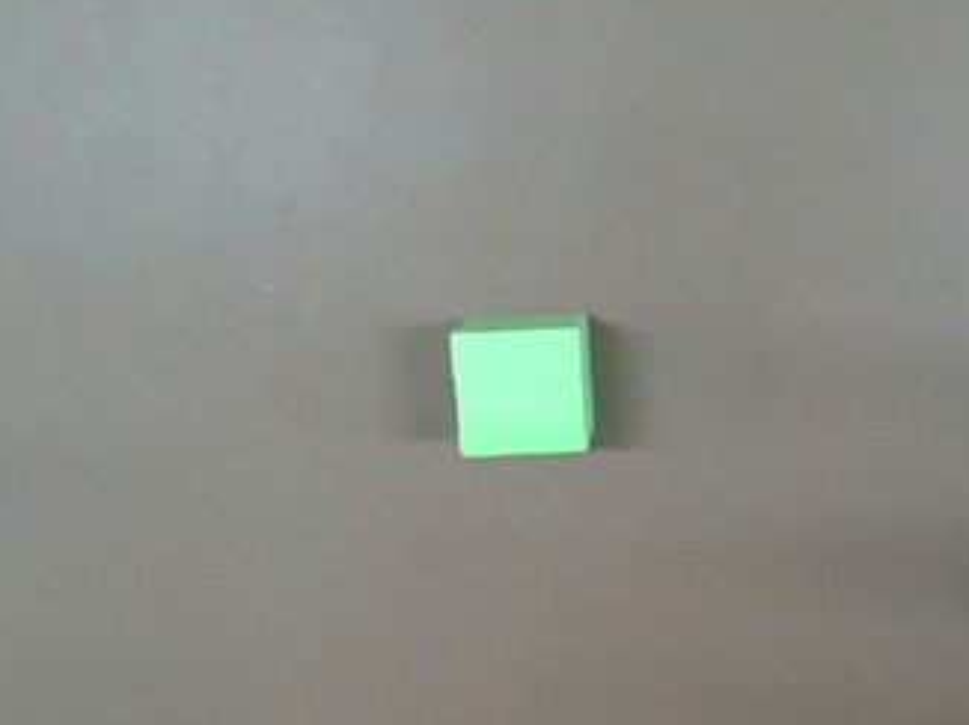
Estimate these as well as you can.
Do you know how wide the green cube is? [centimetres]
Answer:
Somewhere near 6.6 cm.
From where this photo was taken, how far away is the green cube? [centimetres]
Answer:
It's about 54.2 cm away.
